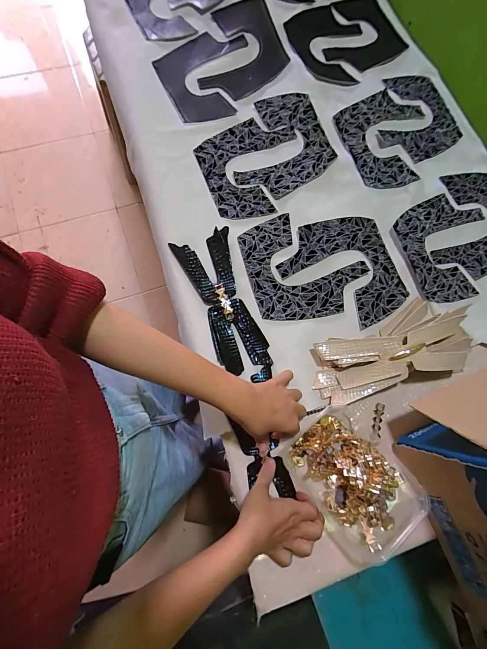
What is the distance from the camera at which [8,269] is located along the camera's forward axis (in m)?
0.226

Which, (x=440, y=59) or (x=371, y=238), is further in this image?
(x=440, y=59)

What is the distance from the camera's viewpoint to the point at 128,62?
57.0cm

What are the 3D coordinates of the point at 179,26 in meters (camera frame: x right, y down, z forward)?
(-0.128, -0.591, 0.601)

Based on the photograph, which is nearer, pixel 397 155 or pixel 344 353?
pixel 344 353

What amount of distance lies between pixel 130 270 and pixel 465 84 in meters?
1.145

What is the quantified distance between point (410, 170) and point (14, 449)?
25.50 inches

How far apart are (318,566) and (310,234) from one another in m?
0.479

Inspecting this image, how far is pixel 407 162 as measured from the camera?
0.540 m

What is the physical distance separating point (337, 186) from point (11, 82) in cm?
180.2

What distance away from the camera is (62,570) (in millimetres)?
151

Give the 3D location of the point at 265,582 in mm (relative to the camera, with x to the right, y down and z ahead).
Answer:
(29, 335, 392)

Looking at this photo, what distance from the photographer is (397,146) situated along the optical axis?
54.2 cm

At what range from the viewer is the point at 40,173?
1.288 m

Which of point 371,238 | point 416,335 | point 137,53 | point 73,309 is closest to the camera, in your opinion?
point 73,309

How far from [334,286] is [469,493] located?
1.015 ft

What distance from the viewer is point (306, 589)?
391 millimetres

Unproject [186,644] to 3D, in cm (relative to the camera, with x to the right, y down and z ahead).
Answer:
(-12.7, 71.6, 67.7)

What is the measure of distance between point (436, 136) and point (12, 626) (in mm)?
786

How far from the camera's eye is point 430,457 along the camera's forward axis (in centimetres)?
37.0

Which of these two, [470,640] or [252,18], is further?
[252,18]

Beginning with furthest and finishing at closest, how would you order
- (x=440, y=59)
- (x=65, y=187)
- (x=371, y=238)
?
(x=65, y=187)
(x=440, y=59)
(x=371, y=238)

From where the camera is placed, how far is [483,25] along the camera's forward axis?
0.582m
